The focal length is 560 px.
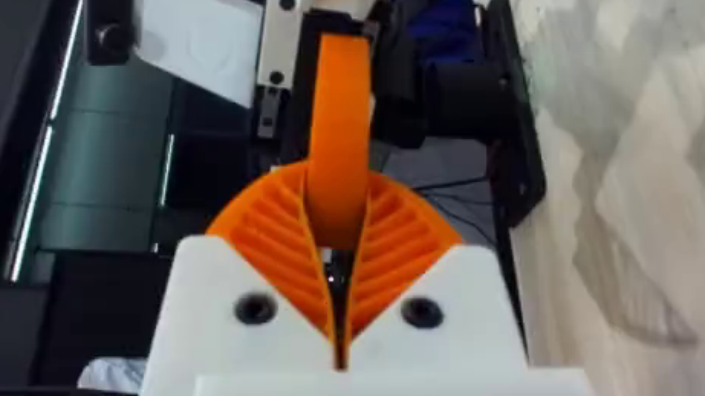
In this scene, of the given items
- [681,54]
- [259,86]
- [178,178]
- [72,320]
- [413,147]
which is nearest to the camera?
[681,54]

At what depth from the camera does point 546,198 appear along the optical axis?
39.6cm

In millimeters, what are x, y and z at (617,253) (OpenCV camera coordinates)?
(144, 30, 317)

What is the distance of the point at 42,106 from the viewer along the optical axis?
271.0 centimetres

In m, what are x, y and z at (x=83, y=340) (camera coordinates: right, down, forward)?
(-0.900, 0.475, 1.853)

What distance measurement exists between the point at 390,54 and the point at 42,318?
191.5 centimetres

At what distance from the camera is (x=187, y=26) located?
1.057 ft

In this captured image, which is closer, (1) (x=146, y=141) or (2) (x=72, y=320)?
(2) (x=72, y=320)

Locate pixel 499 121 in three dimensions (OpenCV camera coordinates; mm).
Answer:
(112, -59, 434)

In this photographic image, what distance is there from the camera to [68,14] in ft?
9.659

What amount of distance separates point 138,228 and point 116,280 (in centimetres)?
192.3

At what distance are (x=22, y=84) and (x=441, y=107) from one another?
104.05 inches

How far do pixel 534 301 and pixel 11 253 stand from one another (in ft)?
8.718

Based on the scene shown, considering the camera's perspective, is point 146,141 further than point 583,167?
Yes

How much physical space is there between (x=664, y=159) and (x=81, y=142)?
4.172 metres

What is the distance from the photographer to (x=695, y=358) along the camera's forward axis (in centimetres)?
25.8

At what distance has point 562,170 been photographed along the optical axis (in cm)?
37.8

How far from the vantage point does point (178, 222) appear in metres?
4.106

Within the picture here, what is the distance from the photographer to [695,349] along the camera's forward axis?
25.8 cm

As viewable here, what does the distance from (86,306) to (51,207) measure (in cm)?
212.6

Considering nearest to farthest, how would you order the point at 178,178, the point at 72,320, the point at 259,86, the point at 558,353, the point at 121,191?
the point at 259,86 → the point at 558,353 → the point at 72,320 → the point at 121,191 → the point at 178,178

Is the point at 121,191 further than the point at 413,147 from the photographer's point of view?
Yes

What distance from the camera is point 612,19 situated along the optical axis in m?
0.324
